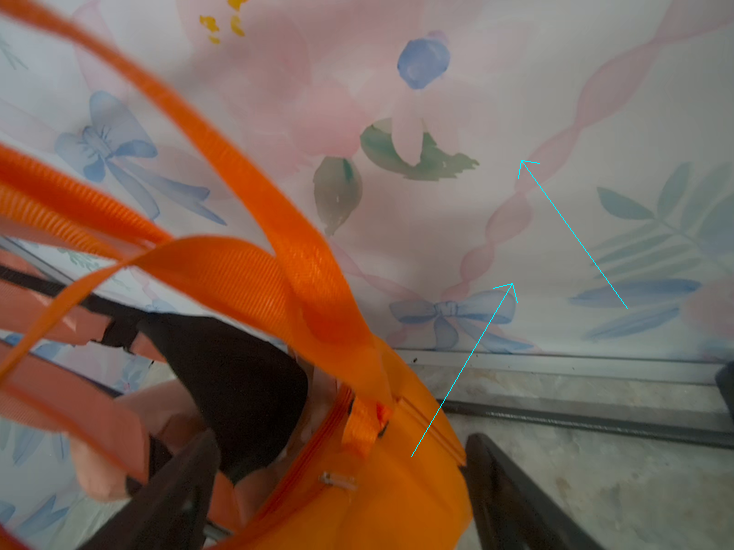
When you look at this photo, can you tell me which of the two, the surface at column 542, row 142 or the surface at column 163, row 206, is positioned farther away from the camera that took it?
the surface at column 163, row 206
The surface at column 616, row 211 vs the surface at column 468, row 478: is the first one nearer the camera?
no
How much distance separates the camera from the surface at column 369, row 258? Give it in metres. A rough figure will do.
0.34 meters
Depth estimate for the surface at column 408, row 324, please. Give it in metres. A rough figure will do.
0.42 meters
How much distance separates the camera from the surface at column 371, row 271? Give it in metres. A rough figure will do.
0.35 meters
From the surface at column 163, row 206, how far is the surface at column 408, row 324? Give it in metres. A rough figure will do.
0.33 meters
